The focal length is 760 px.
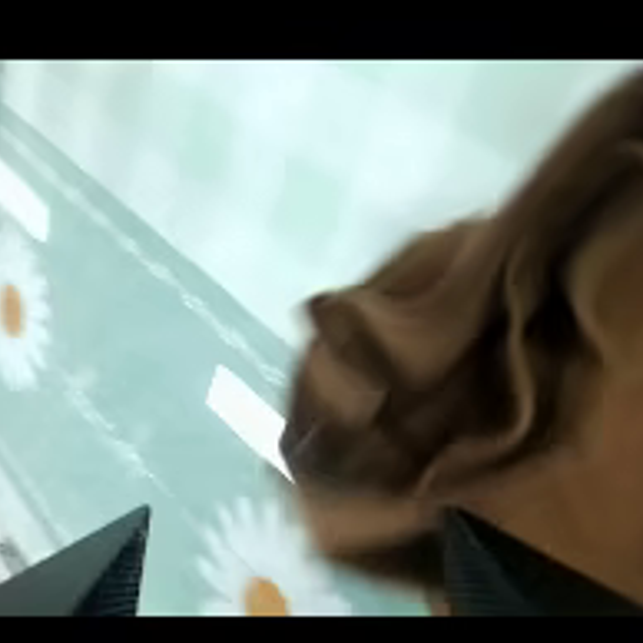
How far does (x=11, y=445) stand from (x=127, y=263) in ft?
0.783

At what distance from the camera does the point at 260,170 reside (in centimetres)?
37.1

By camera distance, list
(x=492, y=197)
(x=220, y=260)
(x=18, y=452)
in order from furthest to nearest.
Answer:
(x=18, y=452) → (x=220, y=260) → (x=492, y=197)

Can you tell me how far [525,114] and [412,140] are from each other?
0.049 meters

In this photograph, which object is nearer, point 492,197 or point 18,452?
point 492,197

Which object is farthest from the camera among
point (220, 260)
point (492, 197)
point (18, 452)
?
point (18, 452)

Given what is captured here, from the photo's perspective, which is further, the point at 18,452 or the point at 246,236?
the point at 18,452

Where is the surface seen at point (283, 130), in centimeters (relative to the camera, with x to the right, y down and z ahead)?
(-1.8, -8.8, 35.8)

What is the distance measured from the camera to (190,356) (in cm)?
42.1

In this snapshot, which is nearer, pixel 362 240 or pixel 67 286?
pixel 362 240

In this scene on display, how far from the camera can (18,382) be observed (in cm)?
58.1

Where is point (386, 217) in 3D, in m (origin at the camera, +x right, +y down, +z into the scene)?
(0.026, -0.043, 0.319)

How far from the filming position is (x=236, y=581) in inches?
15.99

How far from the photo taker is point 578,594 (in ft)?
0.454

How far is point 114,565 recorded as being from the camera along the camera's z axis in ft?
0.522

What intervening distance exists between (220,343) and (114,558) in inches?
9.68

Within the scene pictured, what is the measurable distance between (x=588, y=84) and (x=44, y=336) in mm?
415

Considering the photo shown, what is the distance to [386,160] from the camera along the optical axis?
317 mm

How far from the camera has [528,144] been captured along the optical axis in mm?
273

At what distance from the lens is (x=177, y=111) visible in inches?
16.29

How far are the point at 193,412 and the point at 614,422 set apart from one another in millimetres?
241

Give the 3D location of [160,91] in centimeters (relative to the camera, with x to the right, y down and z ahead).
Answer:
(-8.8, -12.6, 42.3)

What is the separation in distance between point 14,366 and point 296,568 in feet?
1.065
